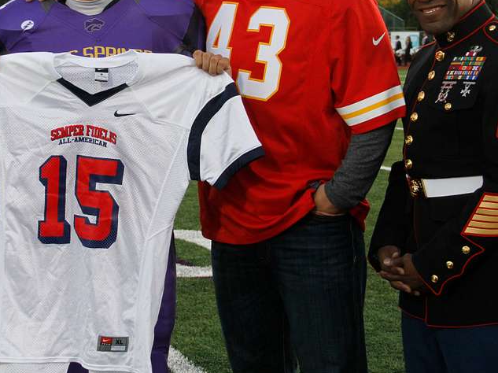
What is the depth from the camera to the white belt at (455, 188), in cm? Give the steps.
Edges: (422, 189), (482, 185)
Physical size parallel to the image plane: about 19.9 cm
Size in pixels = sqrt((482 - 422)^2 + (189 - 185)^2) = 60 px
Focal length: about 760 px
Distance from the camera = focal length * physical size / size in pixels = 760 * 19.9 / 60 = 252.1 cm
